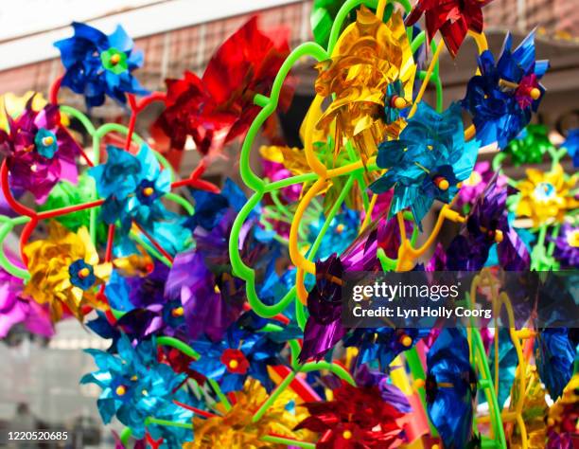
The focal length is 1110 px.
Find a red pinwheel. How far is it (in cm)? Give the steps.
Pixel: (223, 91)
Edge pixels: (170, 142), (286, 32)
Apparent size = √((286 − 170)² + (142 − 32)²) = 160 px
Actual size ≈ 13.1 cm
Depth = focal length × actual size / apparent size = 1110 × 13.1 / 160 = 90.9 cm
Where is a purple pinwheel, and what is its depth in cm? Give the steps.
Pixel: (487, 236)
Edge pixels: (478, 269), (496, 178)
Apparent size = √((496 − 478)² + (269 − 178)²) = 93 px
Actual size ≈ 7.6 cm
Depth = focal length × actual size / apparent size = 1110 × 7.6 / 93 = 90.7 cm
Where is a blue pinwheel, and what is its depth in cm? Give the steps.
Pixel: (426, 161)
Edge pixels: (390, 215), (460, 108)
Apparent size = √((460 − 390)² + (215 − 108)²) = 128 px
Actual size ≈ 9.6 cm
Depth = focal length × actual size / apparent size = 1110 × 9.6 / 128 = 83.2 cm
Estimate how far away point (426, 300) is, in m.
0.887
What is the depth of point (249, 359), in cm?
102.4
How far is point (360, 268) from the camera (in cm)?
84.5
